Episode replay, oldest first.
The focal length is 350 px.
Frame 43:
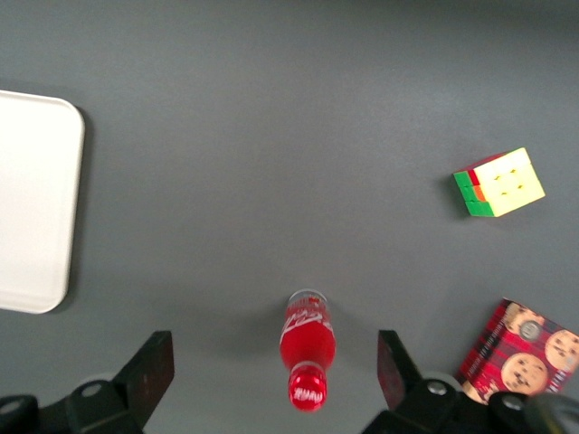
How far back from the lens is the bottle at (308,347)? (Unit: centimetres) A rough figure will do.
29 cm.
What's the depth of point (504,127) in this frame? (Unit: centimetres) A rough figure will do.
41 cm.
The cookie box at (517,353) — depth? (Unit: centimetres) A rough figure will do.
39 cm.
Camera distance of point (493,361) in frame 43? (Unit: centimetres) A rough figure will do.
39 cm.
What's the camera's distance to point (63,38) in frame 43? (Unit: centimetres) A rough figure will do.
43 cm.
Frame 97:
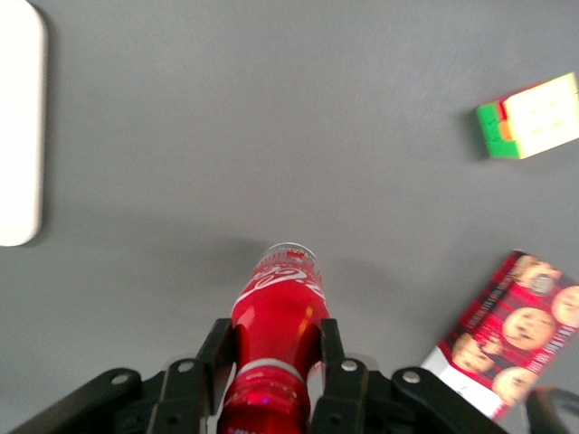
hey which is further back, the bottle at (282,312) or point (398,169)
Point (398,169).
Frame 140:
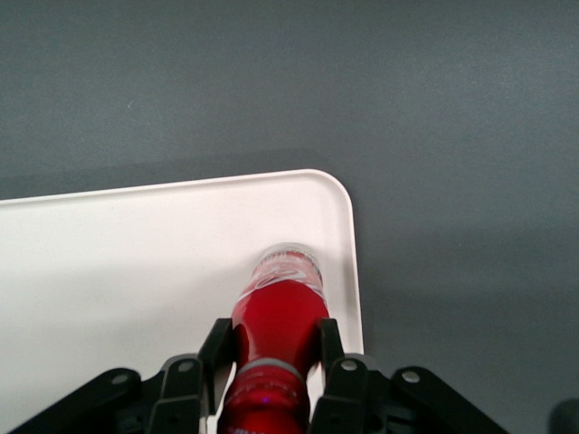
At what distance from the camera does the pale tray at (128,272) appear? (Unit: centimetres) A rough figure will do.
30 cm.
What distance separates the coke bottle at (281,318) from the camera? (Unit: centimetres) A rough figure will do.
15 cm.
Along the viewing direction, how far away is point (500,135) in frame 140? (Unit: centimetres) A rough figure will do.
28 cm.
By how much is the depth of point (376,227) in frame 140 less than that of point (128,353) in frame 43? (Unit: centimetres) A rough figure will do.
15 cm.
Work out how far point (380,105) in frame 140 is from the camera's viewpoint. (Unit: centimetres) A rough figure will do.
28 cm.
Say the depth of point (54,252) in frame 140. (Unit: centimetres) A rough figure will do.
30 cm.
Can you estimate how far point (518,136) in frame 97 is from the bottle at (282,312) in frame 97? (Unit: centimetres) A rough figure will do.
28 cm.
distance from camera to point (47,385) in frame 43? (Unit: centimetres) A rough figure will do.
45 cm.
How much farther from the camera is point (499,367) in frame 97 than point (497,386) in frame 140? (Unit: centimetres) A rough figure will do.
7 cm.
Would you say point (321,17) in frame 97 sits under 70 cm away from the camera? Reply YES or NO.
YES.
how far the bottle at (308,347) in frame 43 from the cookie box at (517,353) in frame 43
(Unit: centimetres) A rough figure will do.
26 cm.
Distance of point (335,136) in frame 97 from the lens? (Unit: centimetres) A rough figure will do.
37 cm.
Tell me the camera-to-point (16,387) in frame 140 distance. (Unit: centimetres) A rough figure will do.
31 cm.
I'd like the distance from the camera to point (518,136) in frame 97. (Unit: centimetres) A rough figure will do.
31 cm.
